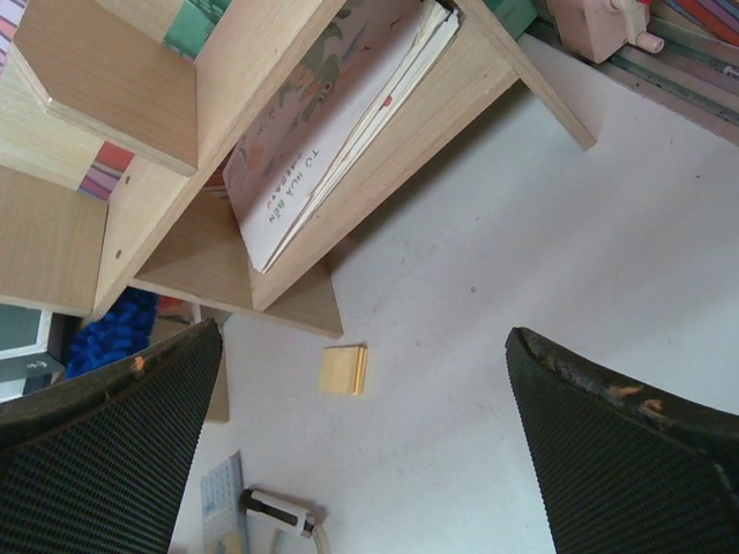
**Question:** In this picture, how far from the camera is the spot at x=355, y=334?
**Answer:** approximately 52.0 centimeters

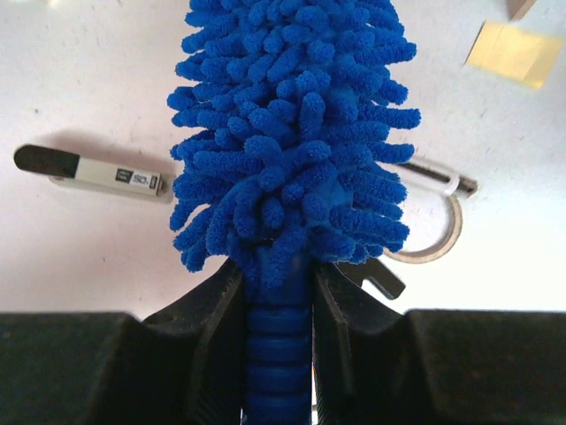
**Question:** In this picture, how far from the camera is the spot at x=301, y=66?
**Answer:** approximately 12.1 centimeters

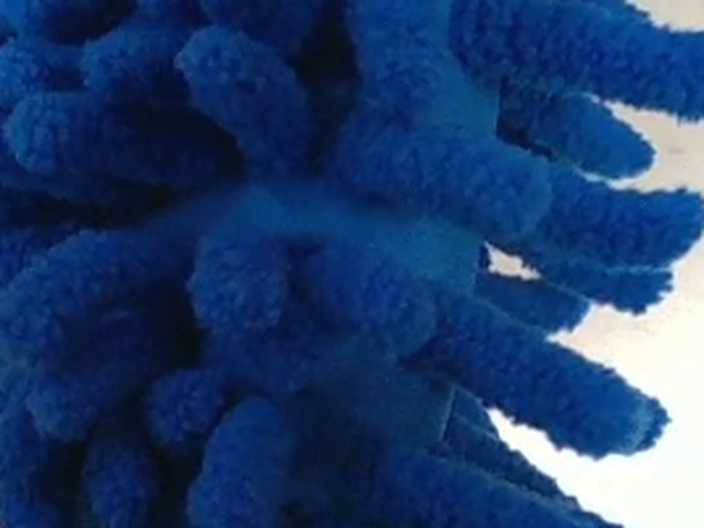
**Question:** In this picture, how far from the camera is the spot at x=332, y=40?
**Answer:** approximately 9.7 centimeters

